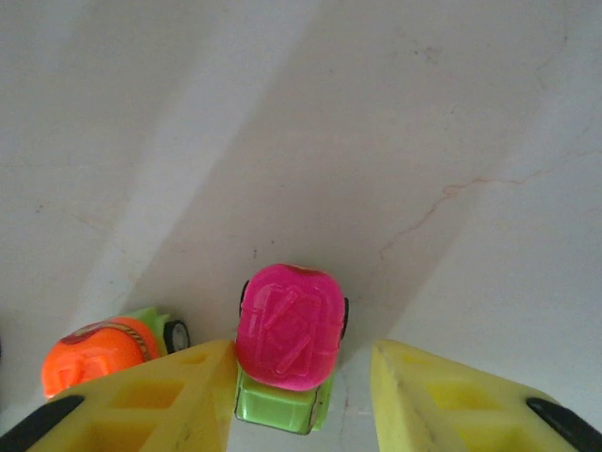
more distant of the pink-domed green toy car at x=286, y=344 / the spot at x=246, y=274 ... the spot at x=246, y=274
the pink-domed green toy car at x=286, y=344 distance from the spot at x=404, y=253 ... 5.2 cm
the orange-domed toy at x=99, y=353 depth (from camera) ... 8.9 cm
depth to the spot at x=185, y=345 ... 12.0 cm
distance from camera to the spot at x=214, y=28 ... 11.7 cm
the spot at x=465, y=252 z-depth ... 11.5 cm
the spot at x=433, y=194 depth ... 11.5 cm
